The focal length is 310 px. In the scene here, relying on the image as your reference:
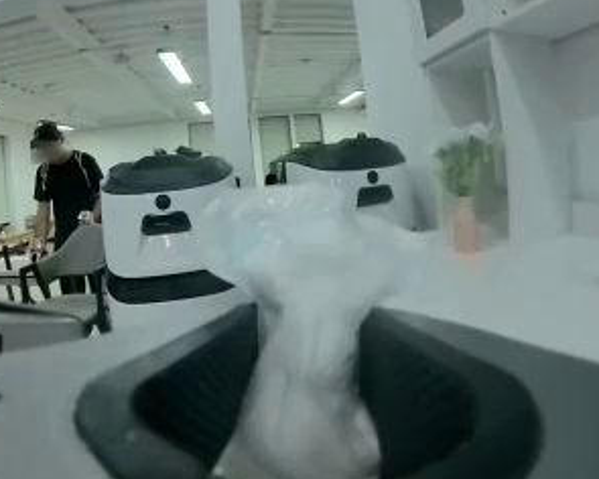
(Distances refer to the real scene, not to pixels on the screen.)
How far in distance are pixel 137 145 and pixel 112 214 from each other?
383.5 centimetres

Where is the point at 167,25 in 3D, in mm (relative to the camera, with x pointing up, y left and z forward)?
(2008, 1339, 2383)

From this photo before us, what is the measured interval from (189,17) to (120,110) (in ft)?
6.891

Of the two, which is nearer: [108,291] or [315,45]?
[108,291]

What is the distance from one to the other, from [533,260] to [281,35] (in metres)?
3.295

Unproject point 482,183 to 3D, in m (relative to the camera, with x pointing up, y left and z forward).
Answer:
(0.111, -0.413, 0.619)

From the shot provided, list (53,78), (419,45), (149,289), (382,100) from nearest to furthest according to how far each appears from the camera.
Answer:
(419,45) → (149,289) → (382,100) → (53,78)

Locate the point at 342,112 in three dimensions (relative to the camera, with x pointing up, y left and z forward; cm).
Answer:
(173.7, -58.7, 394.1)

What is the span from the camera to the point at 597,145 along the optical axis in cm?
51.8

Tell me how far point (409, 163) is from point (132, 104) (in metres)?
3.972

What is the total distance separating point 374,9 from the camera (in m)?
1.354

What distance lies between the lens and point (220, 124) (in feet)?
5.450

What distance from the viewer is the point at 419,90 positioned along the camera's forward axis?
1163mm

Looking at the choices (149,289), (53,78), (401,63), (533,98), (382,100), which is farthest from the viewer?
(53,78)

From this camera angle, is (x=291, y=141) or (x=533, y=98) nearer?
(x=533, y=98)

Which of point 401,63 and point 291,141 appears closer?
point 401,63

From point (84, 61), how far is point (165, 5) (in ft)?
4.688

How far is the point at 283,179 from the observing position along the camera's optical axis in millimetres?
1342

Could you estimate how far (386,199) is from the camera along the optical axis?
46.77 inches

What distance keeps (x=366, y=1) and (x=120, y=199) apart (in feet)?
5.495

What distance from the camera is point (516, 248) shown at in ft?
2.013

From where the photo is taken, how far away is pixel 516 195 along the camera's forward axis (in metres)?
0.582

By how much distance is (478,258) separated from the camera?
24.19 inches
